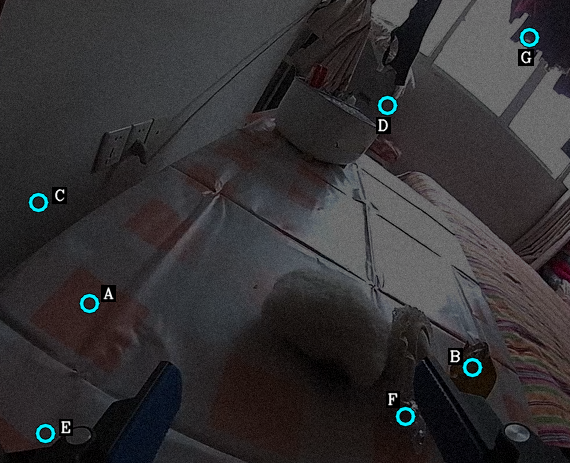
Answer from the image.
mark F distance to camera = 21.8 cm.
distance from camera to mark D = 196.5 cm.
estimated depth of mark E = 11.1 cm.
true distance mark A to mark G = 268.2 cm.
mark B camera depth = 27.6 cm.
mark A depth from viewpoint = 18.2 cm.
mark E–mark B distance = 32.6 cm.
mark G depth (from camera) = 170.1 cm.
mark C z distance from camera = 46.6 cm.
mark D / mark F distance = 202.6 cm.
